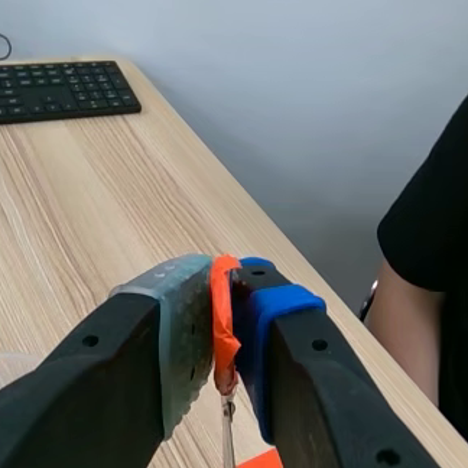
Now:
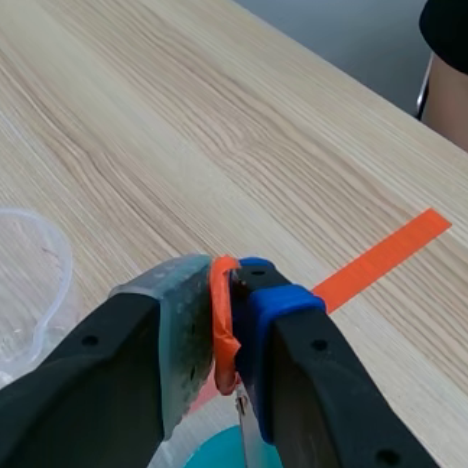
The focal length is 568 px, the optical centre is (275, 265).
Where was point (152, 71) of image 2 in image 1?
[160, 232]
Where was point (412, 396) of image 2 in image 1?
out of view
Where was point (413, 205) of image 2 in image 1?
hidden
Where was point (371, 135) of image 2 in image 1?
hidden
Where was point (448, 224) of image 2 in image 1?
hidden
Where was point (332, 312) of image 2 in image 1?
out of view
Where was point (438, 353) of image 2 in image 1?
out of view
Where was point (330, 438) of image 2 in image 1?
on the gripper
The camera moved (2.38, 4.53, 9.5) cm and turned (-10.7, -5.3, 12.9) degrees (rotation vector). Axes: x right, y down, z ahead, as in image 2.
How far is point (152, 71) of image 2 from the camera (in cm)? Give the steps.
Match in image 1: (160, 232)
Lens distortion: small
Corrected for the turn = (160, 232) rotated by (10.7, 5.3, -12.9) degrees = (195, 147)
Shift in y = 147 - 71 = 76 px
Pixels from centre = 147 - 265 = -118 px
Depth = (focal length * move down - pixels from centre * move ahead) / shift = (568 * 4.53 - (-118) * 9.5) / 76 = (2573.04 - (-1121)) / 76 = 3694.04 / 76 = 48.6 cm
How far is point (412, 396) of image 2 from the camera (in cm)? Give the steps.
Match in image 1: out of view, so can't triangulate
Depth ≈ 30.3 cm
